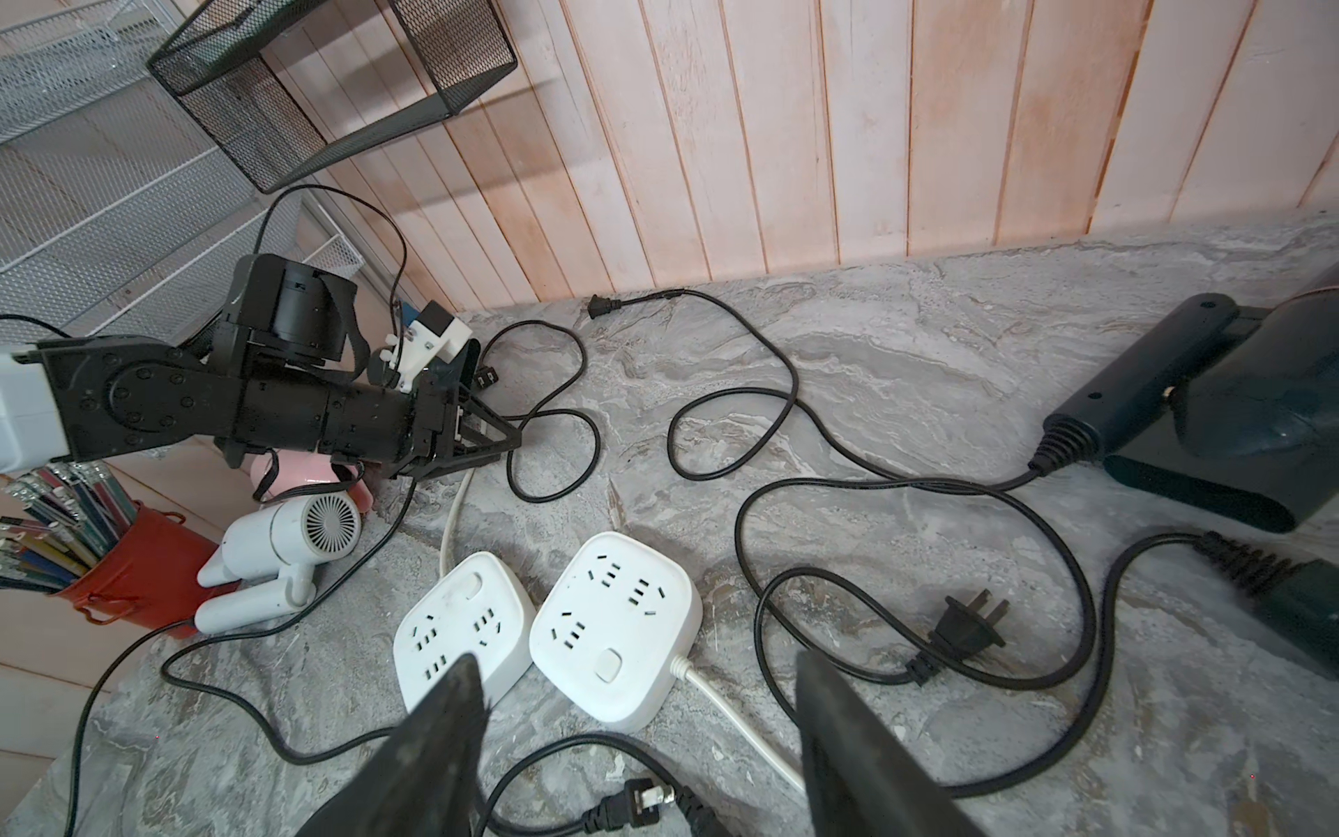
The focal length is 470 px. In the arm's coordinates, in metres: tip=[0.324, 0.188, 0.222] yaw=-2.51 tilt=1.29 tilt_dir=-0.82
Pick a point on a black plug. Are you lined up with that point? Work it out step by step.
Black plug: pixel (630, 806)
Going straight down, the gripper lands at: (806, 831)
Offset right in the image ~ -0.086 m
Offset up in the image ~ 0.011 m
Image right, in the arm's axes = (cos(yaw), sin(yaw)) = (cos(-2.51), sin(-2.51)) = (-0.807, -0.590)
Image up, in the arm's axes = (-sin(yaw), cos(yaw)) = (0.590, -0.807)
Move = offset right * image right + offset up * image up = -0.086 * (-0.807, -0.590) + 0.011 * (0.590, -0.807) = (0.076, 0.042) m
Target = tip + move = (0.324, 0.188) + (0.076, 0.042) = (0.400, 0.230) m
Distance to move = sqrt(0.076**2 + 0.042**2) = 0.087 m
Lined up (within 0.02 m)? 0.087 >= 0.02, so no
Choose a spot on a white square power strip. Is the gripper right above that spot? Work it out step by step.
White square power strip: pixel (621, 614)
Going straight down, the gripper lands at: (806, 831)
Offset right in the image ~ -0.089 m
Offset up in the image ~ 0.101 m
Image right, in the arm's axes = (cos(yaw), sin(yaw)) = (cos(-2.51), sin(-2.51)) = (-0.807, -0.590)
Image up, in the arm's axes = (-sin(yaw), cos(yaw)) = (0.590, -0.807)
Move = offset right * image right + offset up * image up = -0.089 * (-0.807, -0.590) + 0.101 * (0.590, -0.807) = (0.131, -0.029) m
Target = tip + move = (0.324, 0.188) + (0.131, -0.029) = (0.455, 0.159) m
Distance to move = sqrt(0.131**2 + (-0.029)**2) = 0.134 m
Lined up (within 0.02 m)? 0.134 >= 0.02, so no
